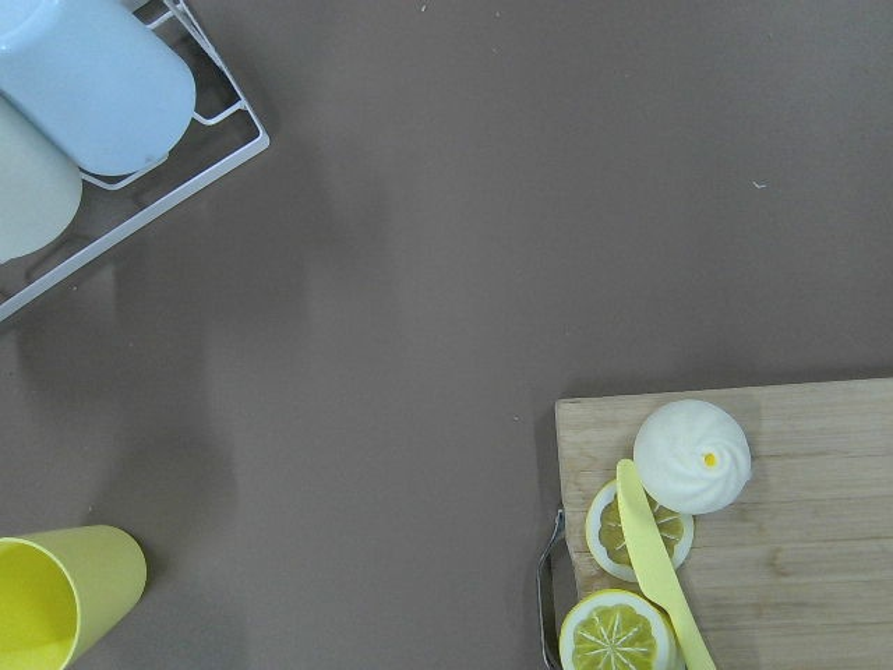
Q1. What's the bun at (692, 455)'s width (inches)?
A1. 2.2

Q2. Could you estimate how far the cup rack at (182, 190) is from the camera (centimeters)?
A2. 40.5

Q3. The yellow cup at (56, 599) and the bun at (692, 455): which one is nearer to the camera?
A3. bun

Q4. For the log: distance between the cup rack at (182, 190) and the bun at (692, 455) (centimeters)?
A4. 33.5

